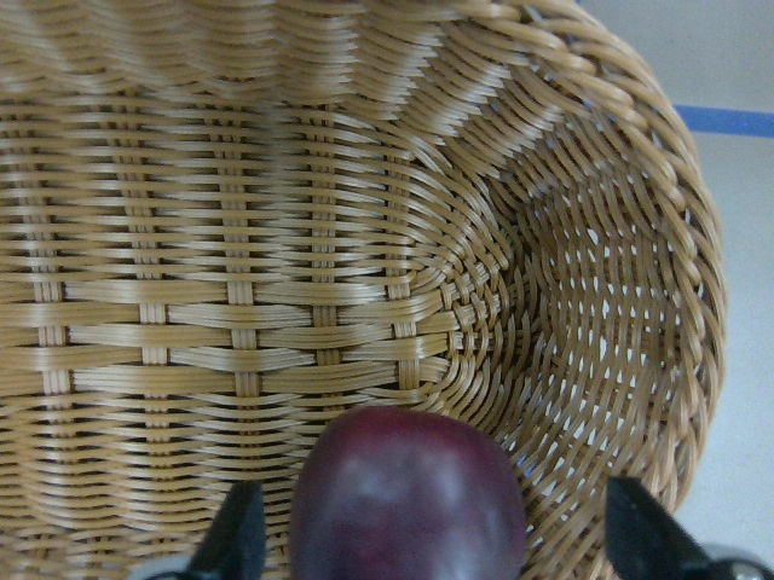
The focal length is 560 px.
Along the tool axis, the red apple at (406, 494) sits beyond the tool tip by 13 millimeters.
